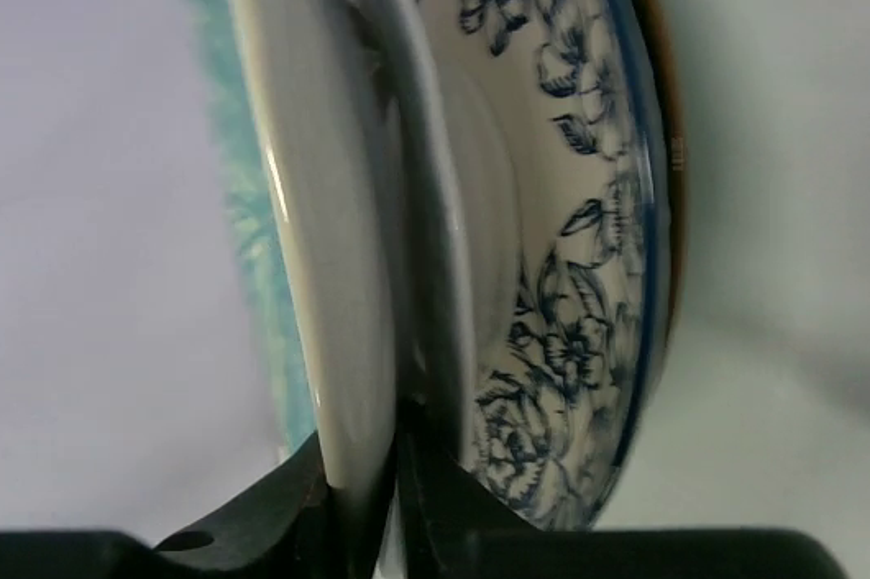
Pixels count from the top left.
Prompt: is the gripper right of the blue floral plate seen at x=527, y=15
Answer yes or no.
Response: No.

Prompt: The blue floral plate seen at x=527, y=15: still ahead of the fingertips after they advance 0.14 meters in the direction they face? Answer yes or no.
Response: No.

